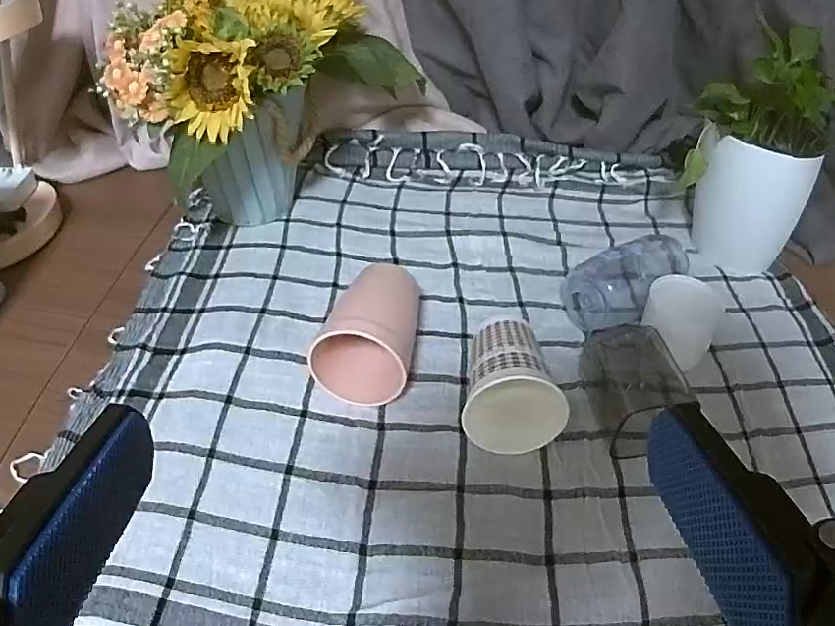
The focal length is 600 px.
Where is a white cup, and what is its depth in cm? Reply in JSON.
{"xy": [682, 313], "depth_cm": 45.5}
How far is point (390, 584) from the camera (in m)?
0.33
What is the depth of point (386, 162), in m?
0.76
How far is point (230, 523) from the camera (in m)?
0.36
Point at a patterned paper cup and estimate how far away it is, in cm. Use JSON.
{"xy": [513, 410], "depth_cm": 40.5}
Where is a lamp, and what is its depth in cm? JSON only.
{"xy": [27, 214], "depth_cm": 63.1}
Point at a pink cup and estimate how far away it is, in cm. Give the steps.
Location: (360, 357)
Edges: (340, 398), (409, 275)
Span in the image = sqrt((409 - 340)^2 + (398 - 275)^2) = 141 px
Actual span: about 11.6 cm
Distance from the camera = focal length * actual span / span in the image = 600 * 11.6 / 141 = 49.4 cm
